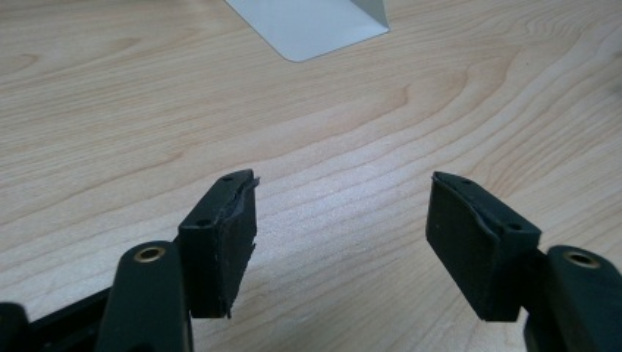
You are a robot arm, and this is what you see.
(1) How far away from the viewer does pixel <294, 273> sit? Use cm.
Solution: 11.9
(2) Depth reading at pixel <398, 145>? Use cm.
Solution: 16.2
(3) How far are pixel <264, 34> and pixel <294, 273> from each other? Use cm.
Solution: 15.5
